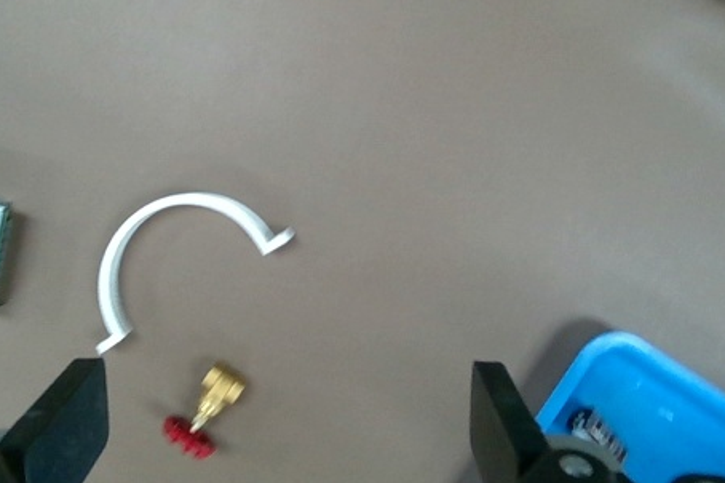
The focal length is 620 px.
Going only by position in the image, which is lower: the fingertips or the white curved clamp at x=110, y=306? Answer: The fingertips.
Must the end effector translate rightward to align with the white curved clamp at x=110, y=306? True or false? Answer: False.
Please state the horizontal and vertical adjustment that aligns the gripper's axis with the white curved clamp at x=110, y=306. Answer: 18.3 centimetres left, 10.1 centimetres down.
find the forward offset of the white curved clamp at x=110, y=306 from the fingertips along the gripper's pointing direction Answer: About 37.6 centimetres.
